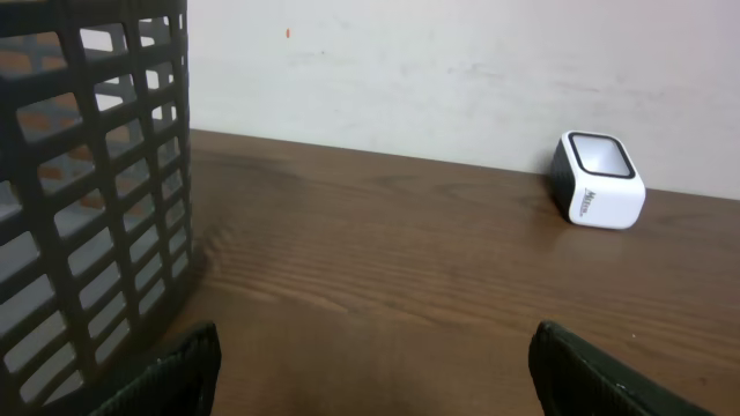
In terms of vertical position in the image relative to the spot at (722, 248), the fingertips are further down.
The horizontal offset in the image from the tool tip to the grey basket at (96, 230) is 13 cm to the left.
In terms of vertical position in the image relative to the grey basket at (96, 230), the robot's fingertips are further down.
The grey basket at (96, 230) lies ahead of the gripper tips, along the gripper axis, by 9 cm.
